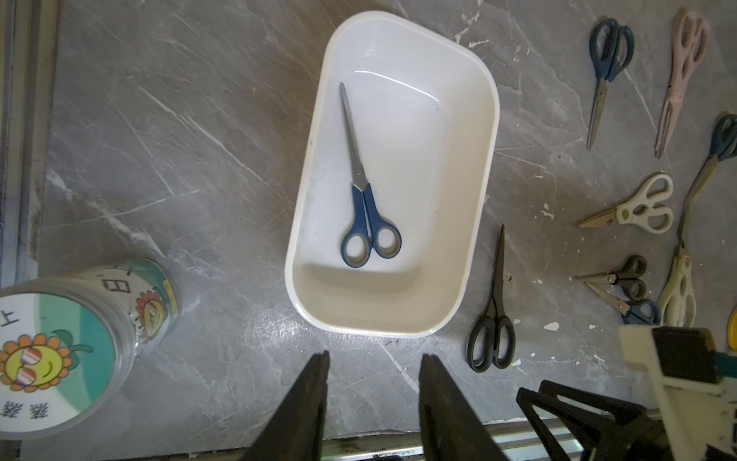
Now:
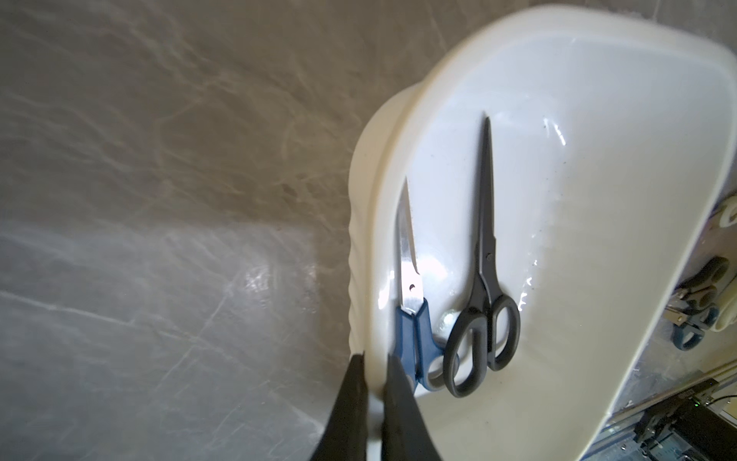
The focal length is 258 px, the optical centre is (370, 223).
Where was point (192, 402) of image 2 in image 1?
[277, 244]
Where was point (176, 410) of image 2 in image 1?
[268, 246]
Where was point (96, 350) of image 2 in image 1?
[249, 193]
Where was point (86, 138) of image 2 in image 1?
[280, 100]
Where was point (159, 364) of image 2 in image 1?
[270, 212]
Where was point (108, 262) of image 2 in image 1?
[269, 150]
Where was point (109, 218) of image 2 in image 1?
[276, 131]
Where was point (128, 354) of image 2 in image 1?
[260, 200]
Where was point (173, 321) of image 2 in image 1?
[284, 188]
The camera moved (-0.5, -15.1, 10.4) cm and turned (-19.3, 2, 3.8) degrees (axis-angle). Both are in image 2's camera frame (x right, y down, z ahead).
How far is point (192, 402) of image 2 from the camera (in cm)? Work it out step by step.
Match in image 1: (277, 244)
Lens distortion: small, but non-square pixels can throw off triangulation
Estimated depth ≈ 14.0 cm
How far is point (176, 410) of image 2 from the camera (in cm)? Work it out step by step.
Match in image 1: (268, 246)
Lens distortion: small, but non-square pixels can throw off triangulation
Estimated depth ≈ 13.9 cm
